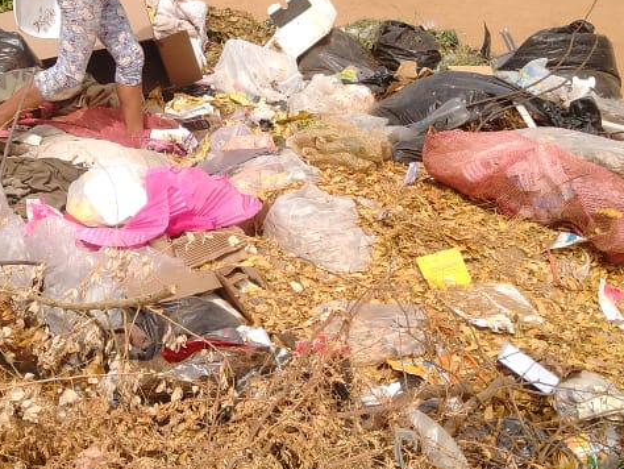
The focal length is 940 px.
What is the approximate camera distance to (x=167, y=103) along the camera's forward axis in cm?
480

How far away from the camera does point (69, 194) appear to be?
3.33 m

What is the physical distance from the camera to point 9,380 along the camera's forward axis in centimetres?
244

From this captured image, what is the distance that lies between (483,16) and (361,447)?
209 inches

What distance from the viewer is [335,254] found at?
347cm

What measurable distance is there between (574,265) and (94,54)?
2443 millimetres

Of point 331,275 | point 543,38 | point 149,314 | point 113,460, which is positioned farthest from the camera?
point 543,38

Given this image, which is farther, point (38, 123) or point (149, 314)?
point (38, 123)

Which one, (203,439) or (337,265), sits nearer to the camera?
(203,439)

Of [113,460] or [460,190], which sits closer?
[113,460]

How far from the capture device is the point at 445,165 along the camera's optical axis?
397 centimetres

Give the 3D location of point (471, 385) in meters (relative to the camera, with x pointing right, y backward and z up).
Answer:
(0.44, -2.78, -0.42)

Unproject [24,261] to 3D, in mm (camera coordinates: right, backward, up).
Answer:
(-886, -2841, -84)

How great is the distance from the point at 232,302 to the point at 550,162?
1470 millimetres

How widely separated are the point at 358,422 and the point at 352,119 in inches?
86.0

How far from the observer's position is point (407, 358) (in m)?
2.99

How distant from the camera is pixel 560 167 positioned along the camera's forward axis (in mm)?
3792

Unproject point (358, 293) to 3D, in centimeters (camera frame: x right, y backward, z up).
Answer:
(15, -328, -19)

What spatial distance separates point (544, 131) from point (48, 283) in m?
2.28

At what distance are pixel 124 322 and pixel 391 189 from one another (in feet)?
5.36

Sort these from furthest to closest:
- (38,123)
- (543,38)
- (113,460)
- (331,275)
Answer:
1. (543,38)
2. (38,123)
3. (331,275)
4. (113,460)

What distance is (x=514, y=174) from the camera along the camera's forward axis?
384 centimetres

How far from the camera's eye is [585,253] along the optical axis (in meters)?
3.72
